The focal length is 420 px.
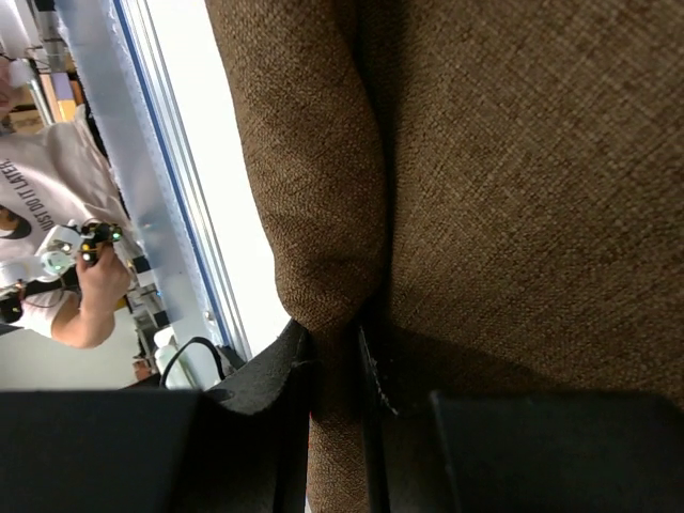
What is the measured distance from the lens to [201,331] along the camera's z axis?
479 millimetres

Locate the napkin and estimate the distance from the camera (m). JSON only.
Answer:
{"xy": [513, 160], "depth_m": 0.077}

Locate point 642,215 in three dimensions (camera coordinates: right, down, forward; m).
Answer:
(0.046, -0.006, 0.063)

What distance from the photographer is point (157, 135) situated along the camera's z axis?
32.6cm

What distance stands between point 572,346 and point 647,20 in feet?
0.18

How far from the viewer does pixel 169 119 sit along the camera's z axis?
29.3 cm

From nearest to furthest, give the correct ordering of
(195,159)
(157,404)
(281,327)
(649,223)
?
(157,404)
(649,223)
(281,327)
(195,159)

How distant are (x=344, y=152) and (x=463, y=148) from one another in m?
0.03

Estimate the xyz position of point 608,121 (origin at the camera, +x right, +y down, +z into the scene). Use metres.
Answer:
(0.041, -0.021, 0.063)

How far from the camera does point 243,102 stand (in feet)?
0.34

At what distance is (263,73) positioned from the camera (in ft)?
0.32

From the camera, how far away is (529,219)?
78 mm

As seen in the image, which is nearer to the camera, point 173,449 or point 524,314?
point 173,449

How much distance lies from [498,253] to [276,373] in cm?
5.3

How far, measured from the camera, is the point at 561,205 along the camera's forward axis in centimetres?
7.2

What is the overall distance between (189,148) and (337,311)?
0.690ft

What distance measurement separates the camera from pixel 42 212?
1.06 m

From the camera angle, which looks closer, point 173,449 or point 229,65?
point 173,449
